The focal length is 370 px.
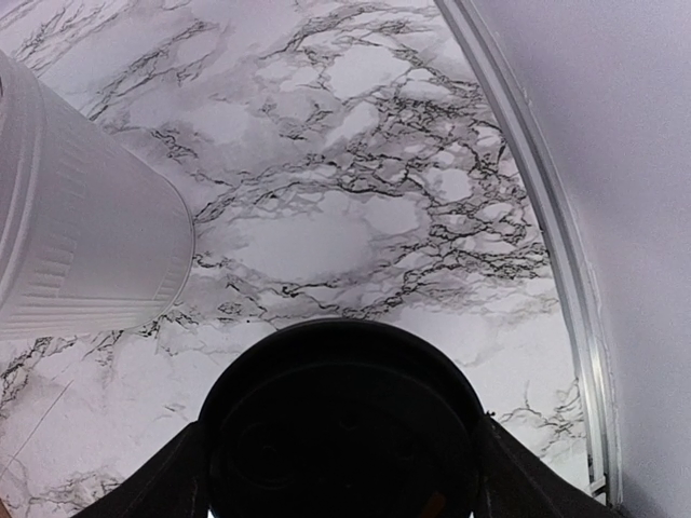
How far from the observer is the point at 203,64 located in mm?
231

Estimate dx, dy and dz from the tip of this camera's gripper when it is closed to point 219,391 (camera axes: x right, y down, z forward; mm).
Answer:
(-33, -15, 0)

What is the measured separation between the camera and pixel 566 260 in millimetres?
219

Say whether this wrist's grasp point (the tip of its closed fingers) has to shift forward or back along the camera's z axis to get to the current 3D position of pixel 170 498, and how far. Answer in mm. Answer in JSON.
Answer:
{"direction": "back", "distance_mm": 26}

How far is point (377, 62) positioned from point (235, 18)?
11.4cm

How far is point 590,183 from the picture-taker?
227mm

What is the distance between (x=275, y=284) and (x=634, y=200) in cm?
23.9

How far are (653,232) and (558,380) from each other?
0.116 meters

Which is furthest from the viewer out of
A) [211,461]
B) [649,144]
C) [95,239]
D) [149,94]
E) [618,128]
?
[149,94]

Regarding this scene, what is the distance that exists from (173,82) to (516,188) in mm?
247

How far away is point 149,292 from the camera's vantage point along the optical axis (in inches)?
6.85

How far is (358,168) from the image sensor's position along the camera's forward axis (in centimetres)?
22.1

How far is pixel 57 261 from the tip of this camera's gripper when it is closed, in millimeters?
104

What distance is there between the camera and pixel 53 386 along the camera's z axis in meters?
0.201

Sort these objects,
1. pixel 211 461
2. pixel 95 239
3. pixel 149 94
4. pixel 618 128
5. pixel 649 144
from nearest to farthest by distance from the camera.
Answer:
pixel 211 461 → pixel 95 239 → pixel 649 144 → pixel 618 128 → pixel 149 94

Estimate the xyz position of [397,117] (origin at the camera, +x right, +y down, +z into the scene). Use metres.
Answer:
(0.039, -0.089, 0.226)

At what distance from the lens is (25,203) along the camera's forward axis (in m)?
0.078

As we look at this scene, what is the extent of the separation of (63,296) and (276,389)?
8.5 centimetres

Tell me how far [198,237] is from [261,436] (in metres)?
0.152

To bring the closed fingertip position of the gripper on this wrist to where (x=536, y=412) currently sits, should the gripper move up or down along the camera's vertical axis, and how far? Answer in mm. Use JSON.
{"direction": "down", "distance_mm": 49}

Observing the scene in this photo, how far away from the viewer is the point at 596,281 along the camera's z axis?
23.5 centimetres

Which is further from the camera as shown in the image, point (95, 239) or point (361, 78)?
point (361, 78)

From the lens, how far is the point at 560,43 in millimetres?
207

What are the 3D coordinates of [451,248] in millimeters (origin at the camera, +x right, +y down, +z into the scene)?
(69, -4, 215)

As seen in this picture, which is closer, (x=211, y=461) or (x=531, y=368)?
(x=211, y=461)

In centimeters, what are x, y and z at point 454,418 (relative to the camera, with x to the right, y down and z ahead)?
(3.1, 4.2, 8.8)

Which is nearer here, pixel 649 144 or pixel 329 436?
pixel 329 436
